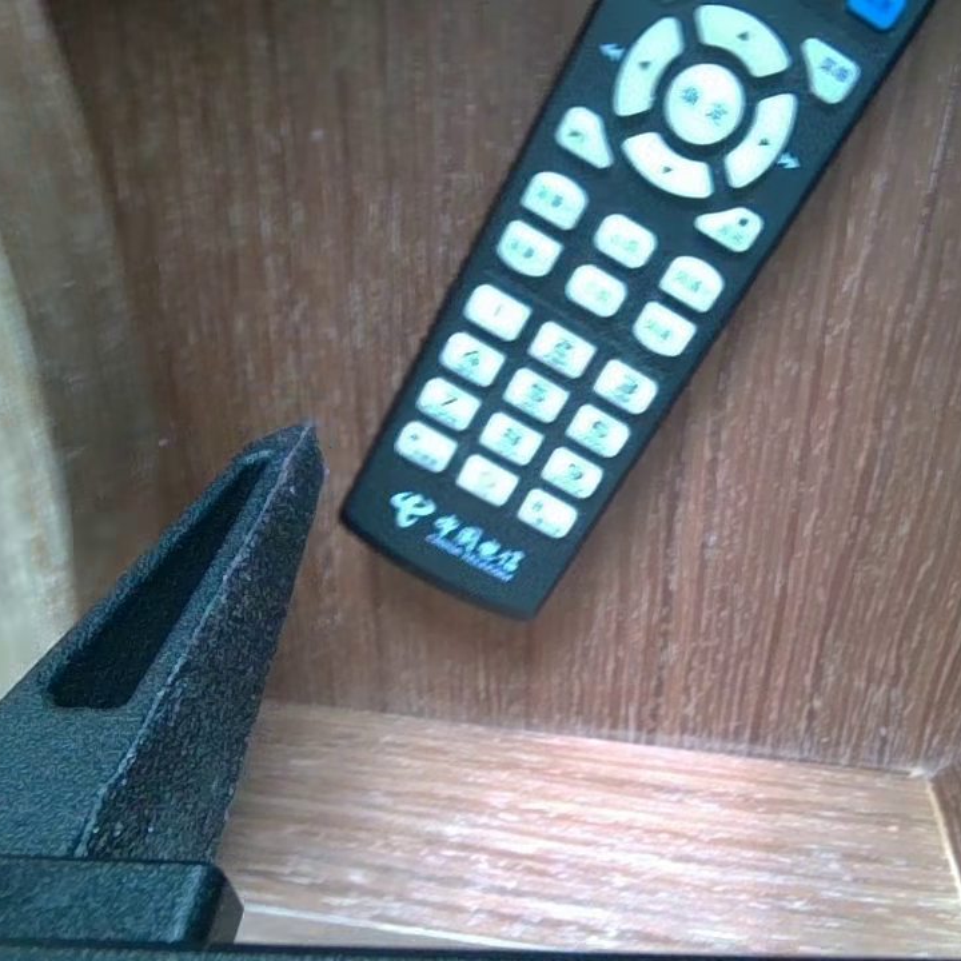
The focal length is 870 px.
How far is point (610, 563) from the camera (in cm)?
21.5
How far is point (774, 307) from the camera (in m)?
0.185
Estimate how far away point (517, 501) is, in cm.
18.5
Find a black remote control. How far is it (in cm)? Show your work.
Pixel: (708, 102)
Edge pixels: (507, 180), (725, 321)
Size in the image = √((725 − 507)² + (321 − 180)²) = 260 px
Actual size ≈ 4.8 cm
Distance from the camera = focal length × actual size / size in the image = 870 × 4.8 / 260 = 16.1 cm
